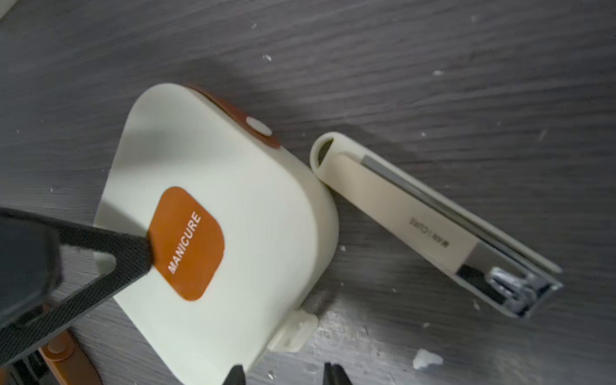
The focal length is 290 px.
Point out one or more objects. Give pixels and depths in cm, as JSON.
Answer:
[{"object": "shut cream case", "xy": [250, 218], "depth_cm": 10.7}, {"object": "cream nail clipper", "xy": [431, 223], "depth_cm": 9.7}]

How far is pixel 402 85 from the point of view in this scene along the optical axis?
11.1 cm

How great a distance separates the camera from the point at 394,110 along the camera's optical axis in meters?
0.11

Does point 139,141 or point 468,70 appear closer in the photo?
point 468,70

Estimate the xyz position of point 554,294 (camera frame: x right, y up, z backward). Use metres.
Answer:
(0.080, -0.031, -0.096)

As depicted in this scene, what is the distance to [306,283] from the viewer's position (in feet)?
0.33

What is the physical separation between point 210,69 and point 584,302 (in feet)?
0.56

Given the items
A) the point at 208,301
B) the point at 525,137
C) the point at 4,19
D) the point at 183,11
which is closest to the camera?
the point at 525,137

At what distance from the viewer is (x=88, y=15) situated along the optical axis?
0.18 metres

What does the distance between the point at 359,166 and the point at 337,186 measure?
0.01 m

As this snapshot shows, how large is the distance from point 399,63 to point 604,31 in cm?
5.6

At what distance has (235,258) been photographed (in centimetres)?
11.0

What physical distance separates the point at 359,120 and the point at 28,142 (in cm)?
25.6

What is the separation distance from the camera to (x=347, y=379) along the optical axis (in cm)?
8.3

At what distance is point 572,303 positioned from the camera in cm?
9.5

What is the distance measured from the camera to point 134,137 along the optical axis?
12.9 cm

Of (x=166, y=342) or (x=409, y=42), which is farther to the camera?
(x=166, y=342)

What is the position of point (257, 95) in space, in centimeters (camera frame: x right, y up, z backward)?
(-2.4, 4.1, -13.5)
